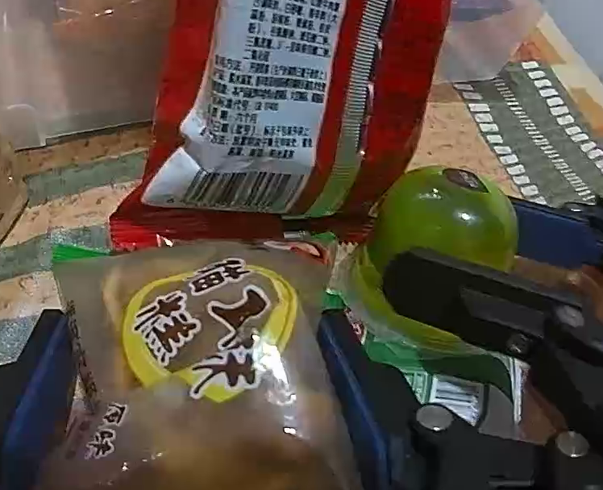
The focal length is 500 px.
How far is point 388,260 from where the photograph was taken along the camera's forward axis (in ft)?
0.437

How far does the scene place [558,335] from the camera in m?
0.097

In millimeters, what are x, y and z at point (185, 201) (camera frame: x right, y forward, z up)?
(-28, 118, 11)

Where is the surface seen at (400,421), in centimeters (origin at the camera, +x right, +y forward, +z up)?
(1.8, 8.3, -3.1)

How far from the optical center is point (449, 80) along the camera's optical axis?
22.9cm

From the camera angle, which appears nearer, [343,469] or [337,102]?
[343,469]

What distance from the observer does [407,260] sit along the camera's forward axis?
12.1 centimetres

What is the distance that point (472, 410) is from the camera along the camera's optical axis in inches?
4.62

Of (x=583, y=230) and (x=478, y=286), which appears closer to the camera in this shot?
(x=478, y=286)

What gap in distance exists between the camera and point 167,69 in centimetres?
11.3

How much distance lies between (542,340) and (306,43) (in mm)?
85

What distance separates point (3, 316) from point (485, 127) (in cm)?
21.5

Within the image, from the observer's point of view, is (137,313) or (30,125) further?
(30,125)

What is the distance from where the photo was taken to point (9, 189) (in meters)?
0.121

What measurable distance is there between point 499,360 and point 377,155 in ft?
0.215

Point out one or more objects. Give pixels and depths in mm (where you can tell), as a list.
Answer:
- red snack bag (300, 27): 103 mm
- clear-wrapped brown cake packet (210, 398)

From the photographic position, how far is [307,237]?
0.142 metres

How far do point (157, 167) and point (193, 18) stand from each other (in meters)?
0.037
